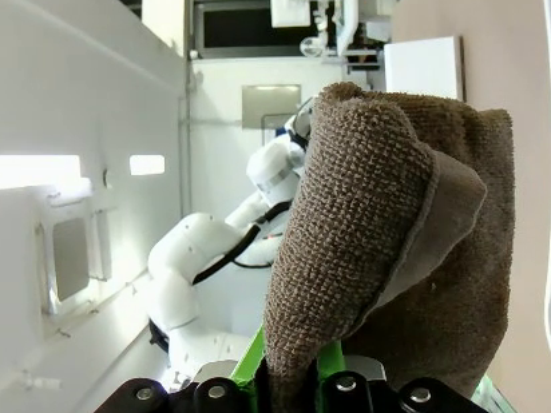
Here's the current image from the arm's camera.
Point x=114, y=377 sits 3.63 metres from the camera.
The picture puts point x=447, y=310 at a depth of 0.16 metres.
The distance between the lens and point x=94, y=338 is 3.38 metres.
From where the picture was taken, point x=36, y=10 is about 2.66 metres away.
The z-distance from the camera to point x=145, y=2 is 5.16 metres.
Relative to the camera, point x=440, y=88 sits at a depth of 0.62 metres.
Seen from the camera, point x=290, y=86 lies at a depth of 5.66 metres.
